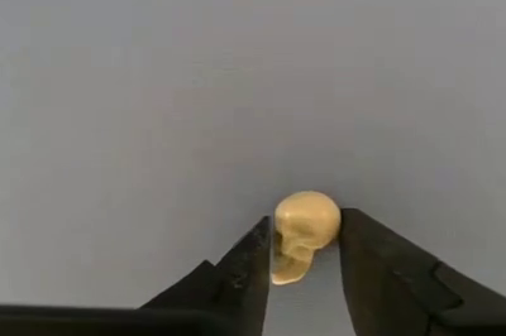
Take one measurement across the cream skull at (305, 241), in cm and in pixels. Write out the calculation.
Physical span ~ 2.2 cm
Opposite edges: (304, 274), (308, 191)
Apparent span = sqrt((308 - 304)**2 + (274 - 191)**2) = 83 px
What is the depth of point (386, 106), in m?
0.106
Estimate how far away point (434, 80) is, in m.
0.105
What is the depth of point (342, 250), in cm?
9.7
